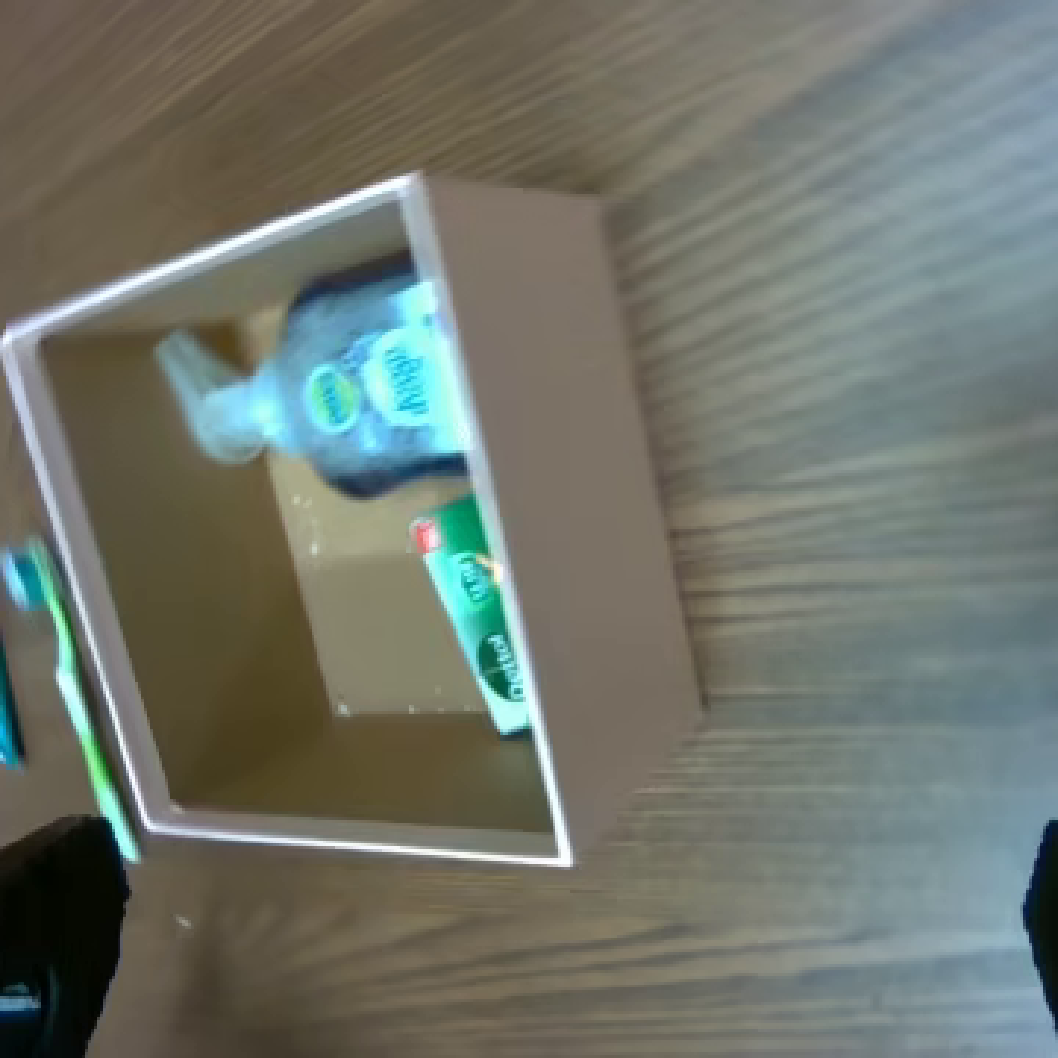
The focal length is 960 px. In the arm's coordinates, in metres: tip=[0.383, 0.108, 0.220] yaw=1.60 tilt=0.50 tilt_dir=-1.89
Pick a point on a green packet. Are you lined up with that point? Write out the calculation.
Green packet: pixel (448, 530)
Where the gripper would land: (912, 468)
Error right in the image ~ -0.155 m
Error up in the image ~ -0.033 m
Image right, in the arm's axes = (cos(yaw), sin(yaw)) = (cos(1.60), sin(1.60)) = (-0.029, 1.000)
Image up, in the arm's axes = (-sin(yaw), cos(yaw)) = (-1.000, -0.029)
Move = error right * image right + error up * image up = -0.155 * (-0.029, 1.000) + (-0.033) * (-1.000, -0.029) = (0.037, -0.154) m
Goal = tip + move = (0.383, 0.108) + (0.037, -0.154) = (0.420, -0.046) m
Length of the move = sqrt(0.037**2 + (-0.154)**2) = 0.158 m
Lined up (within 0.02 m)? 0.158 >= 0.02, so no
